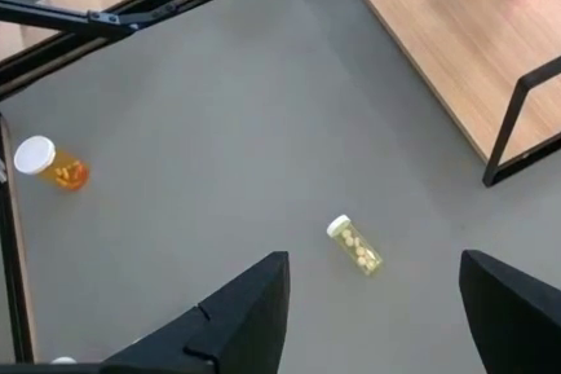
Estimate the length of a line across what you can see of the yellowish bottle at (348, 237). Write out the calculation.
Actual span ≈ 6.5 cm
Edges: (333, 221), (377, 268)
Apparent span = √((377 - 333)² + (268 - 221)²) = 64 px
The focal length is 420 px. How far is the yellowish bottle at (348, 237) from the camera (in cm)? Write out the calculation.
Depth = focal length · actual span / apparent span = 420 · 6.5 / 64 = 42.7 cm
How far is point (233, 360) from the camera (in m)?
0.067
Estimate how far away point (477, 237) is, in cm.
42.1
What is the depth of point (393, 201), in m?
0.448
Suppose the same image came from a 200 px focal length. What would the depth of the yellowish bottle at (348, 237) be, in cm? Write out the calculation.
Depth = focal length · actual span / apparent span = 200 · 6.5 / 64 = 20.3 cm
